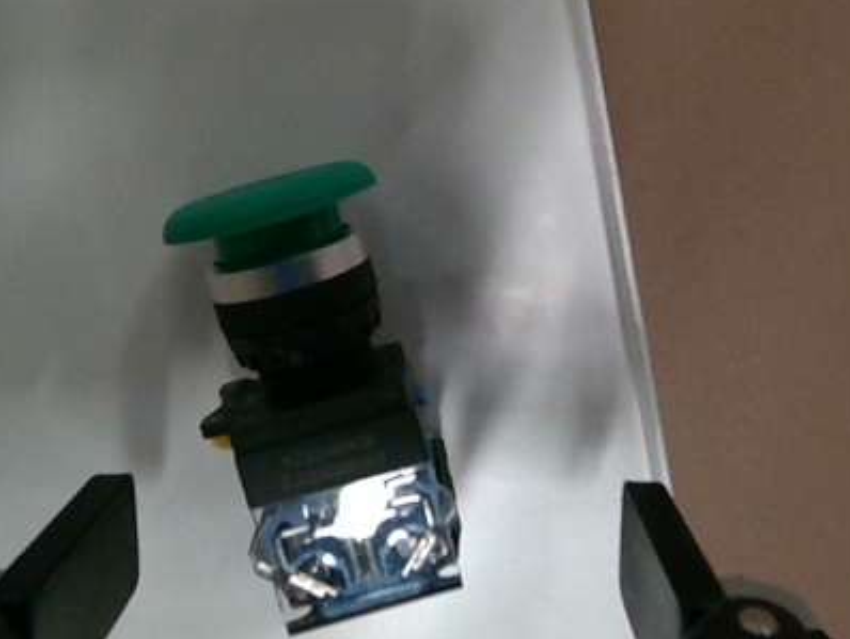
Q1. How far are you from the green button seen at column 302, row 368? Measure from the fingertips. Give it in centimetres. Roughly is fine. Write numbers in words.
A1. four centimetres

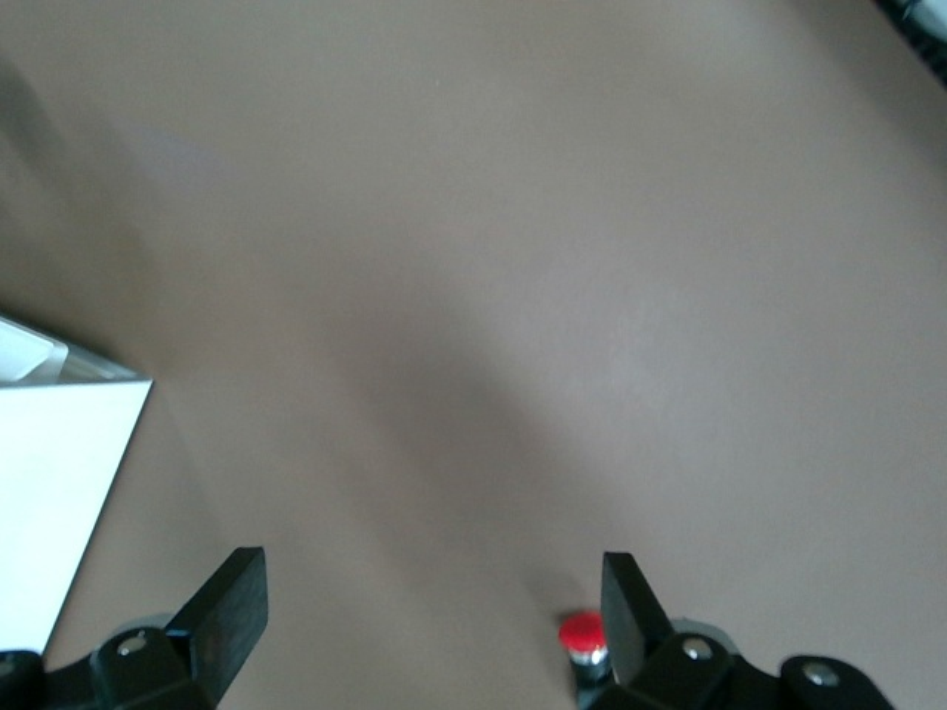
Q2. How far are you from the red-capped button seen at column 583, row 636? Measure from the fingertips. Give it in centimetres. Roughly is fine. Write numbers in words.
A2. twenty-eight centimetres

